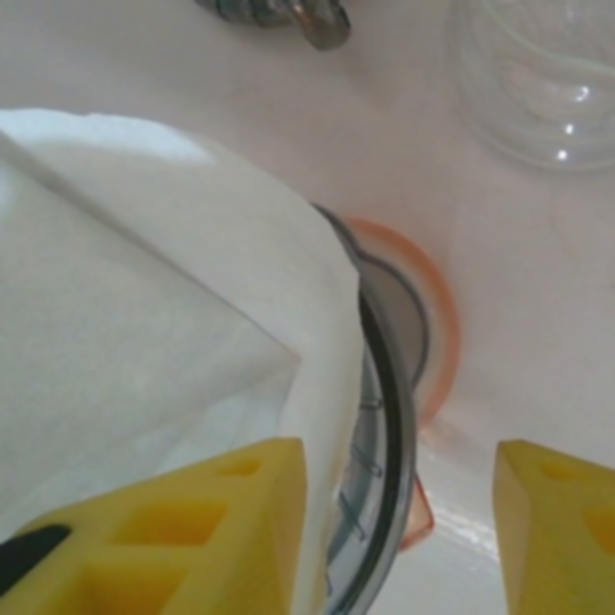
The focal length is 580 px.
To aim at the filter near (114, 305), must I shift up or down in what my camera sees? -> up
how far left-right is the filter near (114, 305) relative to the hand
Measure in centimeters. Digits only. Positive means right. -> -5.7
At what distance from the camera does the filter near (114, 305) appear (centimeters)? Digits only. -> 11.5
